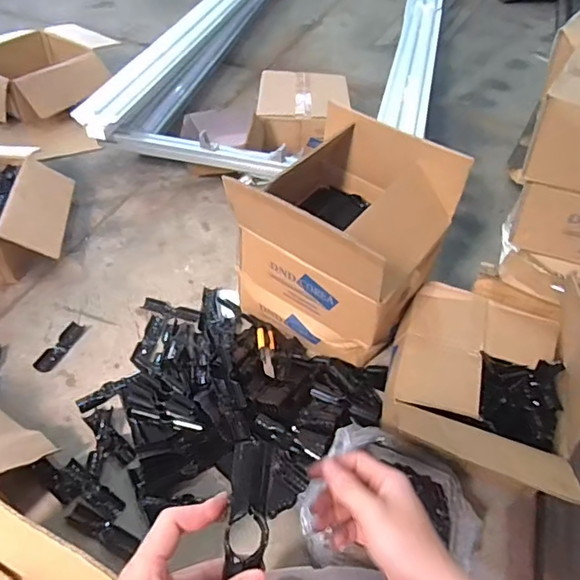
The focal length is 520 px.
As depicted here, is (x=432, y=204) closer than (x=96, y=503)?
No

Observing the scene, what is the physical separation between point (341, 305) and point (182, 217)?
2.017 ft

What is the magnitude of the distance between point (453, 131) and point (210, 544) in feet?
4.946

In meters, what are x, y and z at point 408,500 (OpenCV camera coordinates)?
(0.097, 0.172, 0.423)

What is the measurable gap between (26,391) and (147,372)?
0.762 ft

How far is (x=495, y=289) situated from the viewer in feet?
3.413

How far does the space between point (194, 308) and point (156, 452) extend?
1.204 ft

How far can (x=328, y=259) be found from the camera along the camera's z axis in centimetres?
84.5

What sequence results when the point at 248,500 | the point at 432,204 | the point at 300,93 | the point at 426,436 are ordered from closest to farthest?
the point at 248,500 → the point at 426,436 → the point at 432,204 → the point at 300,93

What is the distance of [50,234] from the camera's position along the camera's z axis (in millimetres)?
1161

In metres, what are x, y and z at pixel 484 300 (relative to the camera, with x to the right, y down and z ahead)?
(0.385, 0.021, 1.037)

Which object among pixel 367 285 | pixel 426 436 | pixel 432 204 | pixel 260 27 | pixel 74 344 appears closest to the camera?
pixel 426 436

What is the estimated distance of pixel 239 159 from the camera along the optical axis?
4.462 ft

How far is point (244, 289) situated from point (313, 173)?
28.2 centimetres

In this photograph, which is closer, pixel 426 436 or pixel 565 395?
pixel 426 436

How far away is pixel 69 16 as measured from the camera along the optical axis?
7.846ft

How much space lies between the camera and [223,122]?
1.430 metres

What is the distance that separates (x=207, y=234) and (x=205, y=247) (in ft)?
0.161

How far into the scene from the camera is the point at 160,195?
4.575 ft

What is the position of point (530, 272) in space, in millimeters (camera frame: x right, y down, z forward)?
(443, -31, 963)

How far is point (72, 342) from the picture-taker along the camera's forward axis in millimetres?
1083

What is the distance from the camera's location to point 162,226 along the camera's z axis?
133.4cm

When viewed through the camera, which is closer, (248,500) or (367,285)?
(248,500)
